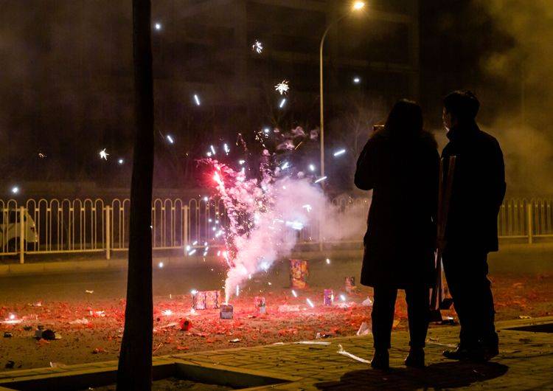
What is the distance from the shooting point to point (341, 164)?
45.7m

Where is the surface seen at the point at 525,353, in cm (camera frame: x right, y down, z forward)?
(174, 110, 554)

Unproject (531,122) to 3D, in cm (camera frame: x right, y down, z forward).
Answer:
(681, -194, 2123)

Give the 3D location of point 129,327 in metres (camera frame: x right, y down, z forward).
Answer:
(-0.83, 0.74, 4.48)

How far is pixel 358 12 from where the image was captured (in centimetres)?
5112

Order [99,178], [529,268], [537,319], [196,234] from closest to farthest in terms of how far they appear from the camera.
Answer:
[537,319]
[529,268]
[196,234]
[99,178]

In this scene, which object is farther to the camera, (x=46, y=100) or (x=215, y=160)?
(x=46, y=100)

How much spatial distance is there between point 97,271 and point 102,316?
7.81 metres

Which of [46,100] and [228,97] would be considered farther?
[228,97]

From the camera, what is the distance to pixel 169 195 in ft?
80.3

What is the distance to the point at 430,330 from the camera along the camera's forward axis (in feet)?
22.4

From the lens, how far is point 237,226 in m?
14.7

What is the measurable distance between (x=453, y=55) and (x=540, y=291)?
1006 inches

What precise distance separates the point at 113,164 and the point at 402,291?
27.2m

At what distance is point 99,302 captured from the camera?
10.6 m

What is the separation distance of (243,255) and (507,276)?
17.0 feet

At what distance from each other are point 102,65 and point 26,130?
14.6 feet

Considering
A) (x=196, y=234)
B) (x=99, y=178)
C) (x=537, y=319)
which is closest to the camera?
(x=537, y=319)

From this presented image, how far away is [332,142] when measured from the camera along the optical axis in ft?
151

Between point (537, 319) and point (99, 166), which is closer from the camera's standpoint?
point (537, 319)

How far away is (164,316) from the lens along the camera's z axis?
8906mm

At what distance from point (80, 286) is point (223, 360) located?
7.98 m

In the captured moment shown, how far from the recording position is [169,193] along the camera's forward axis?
2525 cm
